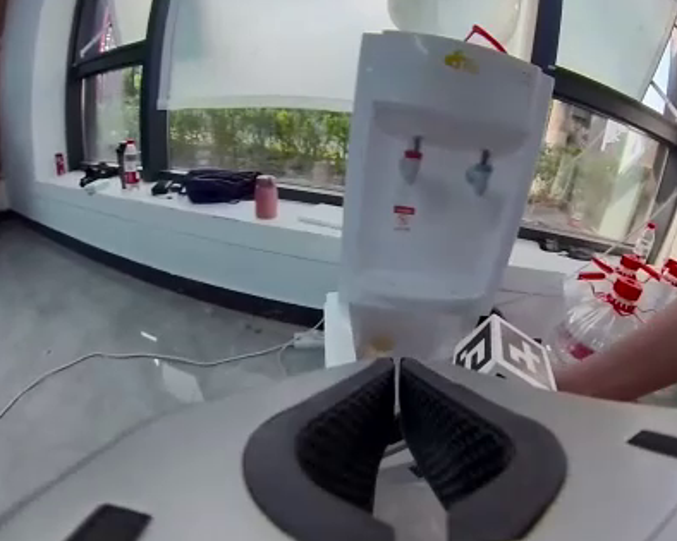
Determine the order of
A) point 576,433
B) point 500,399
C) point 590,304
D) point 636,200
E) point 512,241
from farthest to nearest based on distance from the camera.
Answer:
point 636,200
point 590,304
point 512,241
point 500,399
point 576,433

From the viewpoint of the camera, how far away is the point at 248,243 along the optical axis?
0.878 m

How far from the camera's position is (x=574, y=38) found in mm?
504

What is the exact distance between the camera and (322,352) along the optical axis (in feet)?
2.947

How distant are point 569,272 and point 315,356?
0.930 m

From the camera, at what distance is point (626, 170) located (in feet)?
2.324

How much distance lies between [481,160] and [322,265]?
600 millimetres

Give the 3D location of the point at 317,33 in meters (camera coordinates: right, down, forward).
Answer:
(-0.132, -0.924, 0.794)

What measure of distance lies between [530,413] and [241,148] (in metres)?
1.320

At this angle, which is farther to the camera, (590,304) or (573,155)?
(573,155)

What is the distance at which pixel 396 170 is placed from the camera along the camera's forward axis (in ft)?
1.184

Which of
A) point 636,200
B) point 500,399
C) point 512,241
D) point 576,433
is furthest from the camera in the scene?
point 636,200

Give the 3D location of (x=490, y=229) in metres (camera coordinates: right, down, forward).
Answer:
(0.257, -0.066, 0.387)

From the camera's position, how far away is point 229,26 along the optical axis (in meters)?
0.851

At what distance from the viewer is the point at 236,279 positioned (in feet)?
3.170

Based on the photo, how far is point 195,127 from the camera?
1.126 metres

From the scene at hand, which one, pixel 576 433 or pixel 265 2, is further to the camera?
pixel 265 2

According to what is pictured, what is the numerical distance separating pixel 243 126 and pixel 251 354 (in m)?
0.948

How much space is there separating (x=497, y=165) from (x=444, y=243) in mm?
158

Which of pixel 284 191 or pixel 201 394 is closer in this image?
pixel 201 394

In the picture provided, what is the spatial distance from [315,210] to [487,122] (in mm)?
733

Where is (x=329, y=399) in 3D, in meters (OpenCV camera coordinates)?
(-0.004, 0.040, 0.079)

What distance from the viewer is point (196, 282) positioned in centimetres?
103.5
